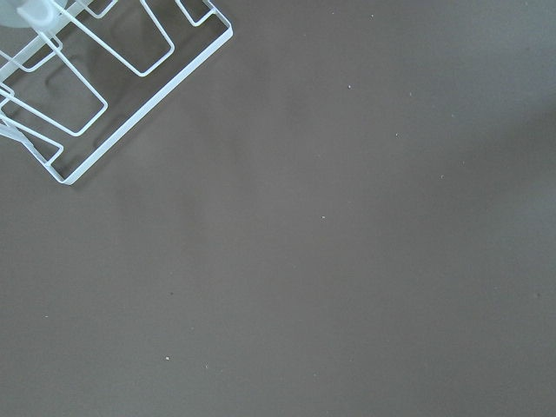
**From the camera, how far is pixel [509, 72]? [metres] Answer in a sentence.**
From the viewpoint of this photo, pixel [509, 72] is 0.399 metres away.

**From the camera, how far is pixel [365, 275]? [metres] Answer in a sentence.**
From the viewpoint of this photo, pixel [365, 275] is 0.388 metres away.

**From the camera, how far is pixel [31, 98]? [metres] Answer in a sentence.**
From the viewpoint of this photo, pixel [31, 98] is 0.404 metres away.

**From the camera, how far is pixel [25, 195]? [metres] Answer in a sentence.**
From the viewpoint of this photo, pixel [25, 195] is 0.398 metres away.

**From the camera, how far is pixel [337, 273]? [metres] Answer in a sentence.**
From the viewpoint of this photo, pixel [337, 273] is 0.388 metres away.

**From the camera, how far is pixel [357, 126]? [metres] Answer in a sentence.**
From the viewpoint of this photo, pixel [357, 126] is 0.397 metres away.

